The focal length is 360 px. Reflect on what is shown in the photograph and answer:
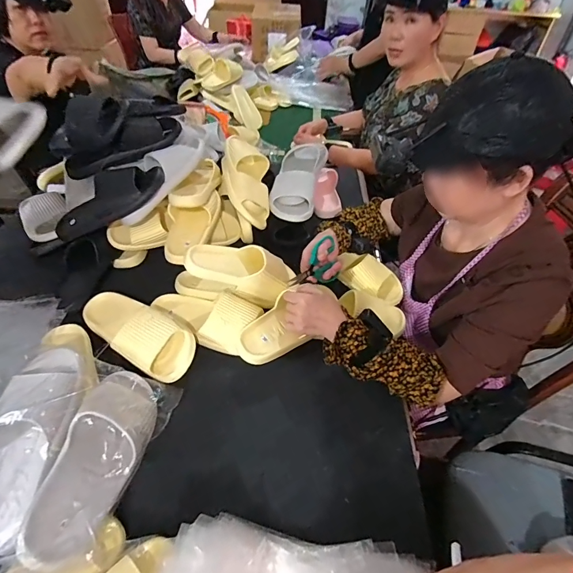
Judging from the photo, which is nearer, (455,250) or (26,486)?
(26,486)

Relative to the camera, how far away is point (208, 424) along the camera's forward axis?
596 mm

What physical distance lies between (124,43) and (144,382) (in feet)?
7.93

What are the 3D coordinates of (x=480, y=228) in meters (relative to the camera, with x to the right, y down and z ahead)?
(0.349, -0.104, 0.654)

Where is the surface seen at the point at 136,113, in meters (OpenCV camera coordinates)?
(-0.325, -0.374, 0.788)

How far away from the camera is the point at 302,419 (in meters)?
0.62

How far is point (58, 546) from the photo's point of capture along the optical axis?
420 millimetres

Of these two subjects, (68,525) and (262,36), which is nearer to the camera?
(68,525)

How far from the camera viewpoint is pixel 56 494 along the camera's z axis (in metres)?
0.45

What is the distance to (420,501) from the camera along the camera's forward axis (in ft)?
1.82

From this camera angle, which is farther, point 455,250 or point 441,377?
point 455,250

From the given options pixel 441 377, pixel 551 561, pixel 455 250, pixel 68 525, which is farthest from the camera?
pixel 455 250

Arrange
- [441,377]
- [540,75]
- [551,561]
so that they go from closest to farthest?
[551,561]
[540,75]
[441,377]

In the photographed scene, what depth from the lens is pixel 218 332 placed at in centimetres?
67.7

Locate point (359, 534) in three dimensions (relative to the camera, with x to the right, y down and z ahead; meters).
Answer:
(0.106, 0.361, 0.530)

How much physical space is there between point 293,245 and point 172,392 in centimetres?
45.1

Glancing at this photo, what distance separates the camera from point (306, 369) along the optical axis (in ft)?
2.17

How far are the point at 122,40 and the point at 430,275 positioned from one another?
8.018 ft

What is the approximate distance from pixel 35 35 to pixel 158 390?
1.29m

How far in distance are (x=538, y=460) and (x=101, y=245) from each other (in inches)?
44.65

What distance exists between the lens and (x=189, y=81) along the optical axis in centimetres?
172.9

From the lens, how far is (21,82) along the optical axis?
1.04 m

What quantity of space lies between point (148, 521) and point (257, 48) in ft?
8.27
